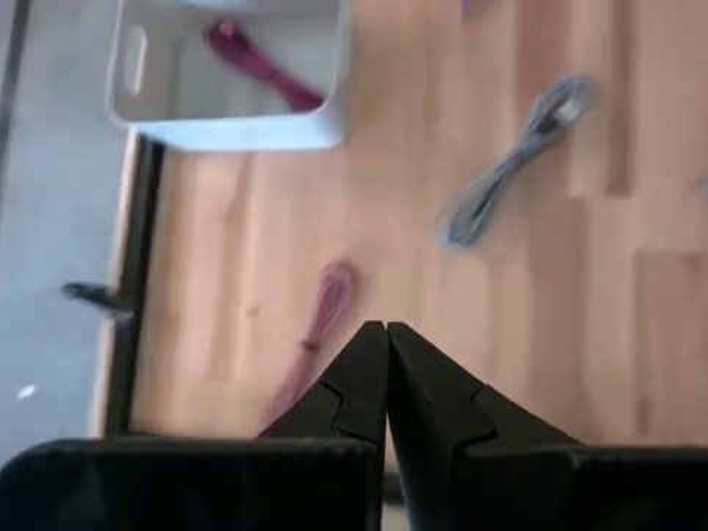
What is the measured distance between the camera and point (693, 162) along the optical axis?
0.350 metres

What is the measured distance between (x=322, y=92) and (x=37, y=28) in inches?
73.70

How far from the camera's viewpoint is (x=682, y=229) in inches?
13.60

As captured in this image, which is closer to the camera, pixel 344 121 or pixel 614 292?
pixel 614 292

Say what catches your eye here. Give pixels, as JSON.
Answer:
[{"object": "white bin", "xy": [230, 118]}, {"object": "pink cable", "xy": [317, 322]}]

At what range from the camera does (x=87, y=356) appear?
1.453 metres

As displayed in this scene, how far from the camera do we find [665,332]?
339 millimetres

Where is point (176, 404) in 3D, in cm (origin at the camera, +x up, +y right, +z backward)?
(-12.5, -15.9, -42.2)

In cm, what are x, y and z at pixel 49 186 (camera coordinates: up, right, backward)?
(26.9, -103.8, -159.5)

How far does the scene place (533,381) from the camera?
1.165ft

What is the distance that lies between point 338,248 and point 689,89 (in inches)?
11.48

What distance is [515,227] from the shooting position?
1.227ft

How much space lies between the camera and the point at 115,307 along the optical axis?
414 millimetres

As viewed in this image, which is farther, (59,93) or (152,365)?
(59,93)

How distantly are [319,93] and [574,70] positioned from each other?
211 millimetres

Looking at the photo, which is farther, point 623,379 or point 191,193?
point 191,193

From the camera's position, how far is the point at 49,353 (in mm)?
1494

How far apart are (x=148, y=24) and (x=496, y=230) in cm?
35.2
